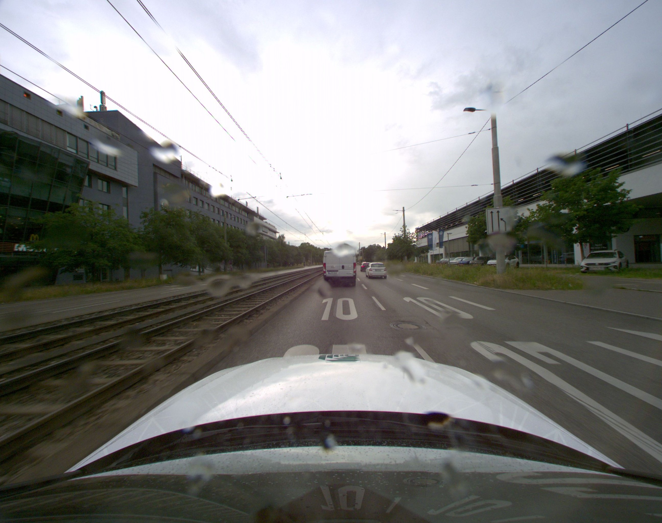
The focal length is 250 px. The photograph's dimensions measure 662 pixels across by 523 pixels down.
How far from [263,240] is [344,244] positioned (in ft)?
187

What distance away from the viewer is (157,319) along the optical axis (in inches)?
270

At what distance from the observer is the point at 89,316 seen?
786cm

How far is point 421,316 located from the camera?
22.6 ft

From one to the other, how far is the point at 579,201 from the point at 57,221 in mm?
41789

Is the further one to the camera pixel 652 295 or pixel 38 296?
pixel 38 296

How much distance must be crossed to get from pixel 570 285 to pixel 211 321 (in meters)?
14.9

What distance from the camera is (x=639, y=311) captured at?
22.5 feet

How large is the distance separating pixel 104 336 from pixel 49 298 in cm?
1885

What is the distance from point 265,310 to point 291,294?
12.8 feet

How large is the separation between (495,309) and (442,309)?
162 centimetres

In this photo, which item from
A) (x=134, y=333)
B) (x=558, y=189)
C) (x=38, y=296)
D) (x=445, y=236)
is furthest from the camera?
(x=445, y=236)

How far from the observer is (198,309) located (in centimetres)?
835

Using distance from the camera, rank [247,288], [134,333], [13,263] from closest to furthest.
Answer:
[134,333] < [247,288] < [13,263]

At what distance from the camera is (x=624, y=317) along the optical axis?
21.7 feet

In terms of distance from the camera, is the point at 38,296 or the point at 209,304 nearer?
the point at 209,304

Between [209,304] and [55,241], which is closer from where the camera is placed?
[209,304]

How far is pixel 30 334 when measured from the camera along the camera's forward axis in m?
5.86

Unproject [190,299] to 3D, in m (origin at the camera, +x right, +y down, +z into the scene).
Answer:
(-6.92, 1.87, 11.84)

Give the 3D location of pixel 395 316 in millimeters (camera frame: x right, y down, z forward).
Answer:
(1646, 1518, 6778)

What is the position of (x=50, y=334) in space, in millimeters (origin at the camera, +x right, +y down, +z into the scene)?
(-6978, 1792, 6060)

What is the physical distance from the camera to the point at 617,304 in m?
7.89

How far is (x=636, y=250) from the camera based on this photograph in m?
27.6
